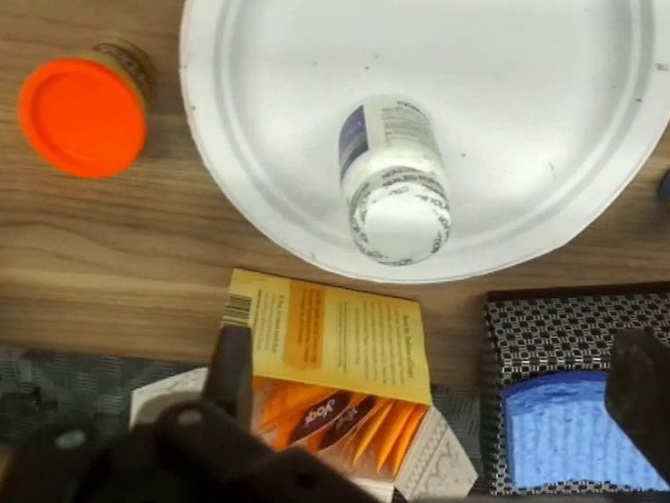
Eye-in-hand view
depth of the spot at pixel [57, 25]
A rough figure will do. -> roughly 31 cm
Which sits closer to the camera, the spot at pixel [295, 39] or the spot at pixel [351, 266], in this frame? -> the spot at pixel [295, 39]
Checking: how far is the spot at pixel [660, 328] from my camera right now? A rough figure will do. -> roughly 35 cm
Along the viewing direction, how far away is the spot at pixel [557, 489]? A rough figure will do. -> roughly 35 cm
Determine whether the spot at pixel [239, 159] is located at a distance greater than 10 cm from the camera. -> yes
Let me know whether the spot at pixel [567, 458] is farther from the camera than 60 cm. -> no
